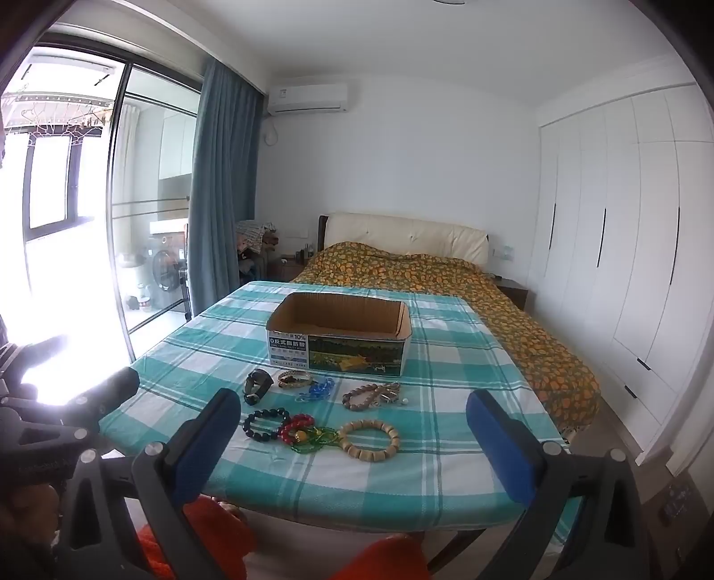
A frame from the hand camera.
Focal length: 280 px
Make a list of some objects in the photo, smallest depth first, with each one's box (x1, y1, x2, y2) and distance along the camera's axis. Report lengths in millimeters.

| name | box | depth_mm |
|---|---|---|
| bed | [100, 216, 562, 565] | 298 |
| brown bead bracelet | [338, 419, 400, 462] | 337 |
| red bead bracelet | [278, 414, 315, 446] | 379 |
| black bead bracelet | [243, 407, 291, 442] | 399 |
| black wristwatch | [243, 368, 273, 406] | 439 |
| blue bead bracelet | [296, 377, 335, 402] | 465 |
| brown bead bracelet | [342, 382, 408, 411] | 466 |
| cardboard box | [266, 292, 412, 376] | 689 |
| blue curtain | [187, 59, 263, 315] | 1666 |
| white air conditioner | [267, 83, 348, 116] | 2094 |
| bed | [294, 213, 600, 435] | 2446 |

